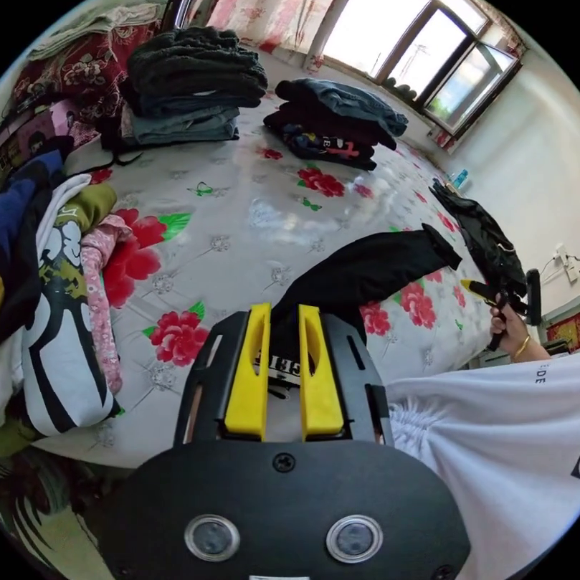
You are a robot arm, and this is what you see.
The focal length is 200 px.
What distance is the spot at [238, 274] from the camera at? About 30.8 centimeters.
depth of the spot at [191, 292] About 27.1 centimeters.
Need depth of the spot at [195, 292] from the camera. About 27.3 centimeters.
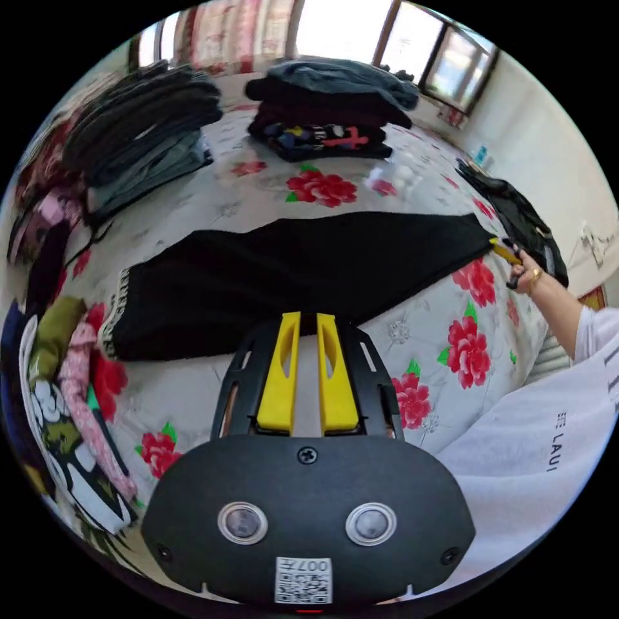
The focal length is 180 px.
What distance is the spot at [342, 164] from the camera at? About 36.2 centimeters.
depth of the spot at [264, 189] About 29.2 centimeters.
Need depth of the spot at [354, 410] from the camera. About 6.5 centimeters.
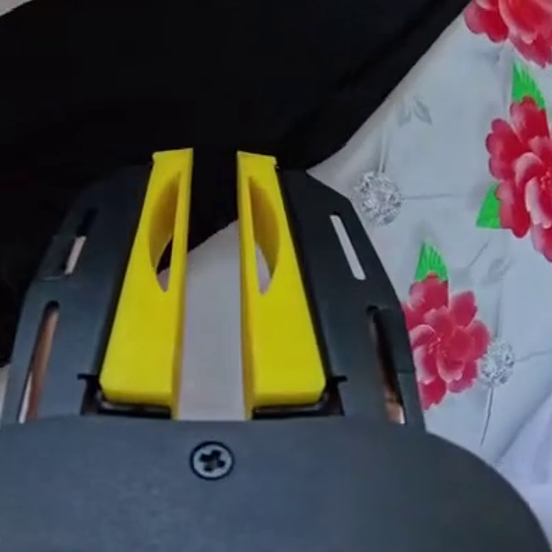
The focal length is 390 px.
What distance is the spot at [2, 166] from the camera at? About 17.6 centimeters.
depth of the spot at [443, 162] About 24.4 centimeters.
Need depth of the spot at [512, 225] from the camera. About 25.5 centimeters.
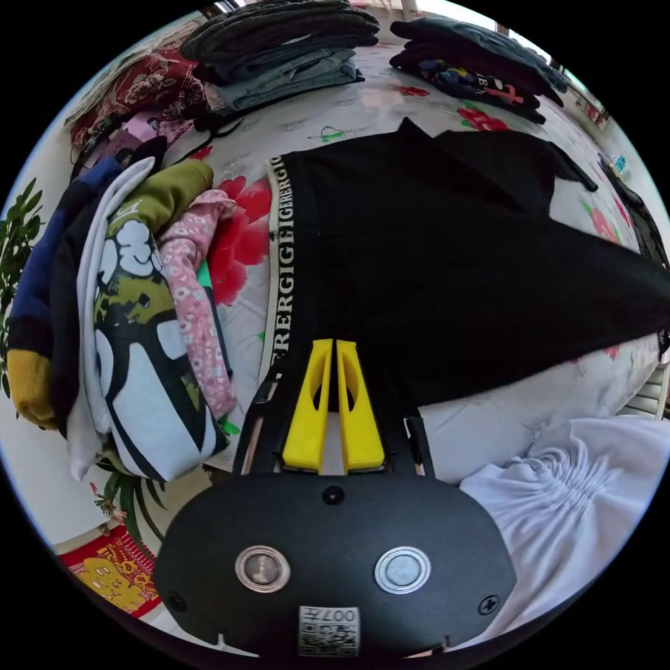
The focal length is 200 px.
What distance is the spot at [398, 230] from the camera at? About 17.2 centimeters.
depth of the spot at [306, 417] About 7.4 centimeters.
Need depth of the spot at [216, 340] from the camera. About 17.7 centimeters.
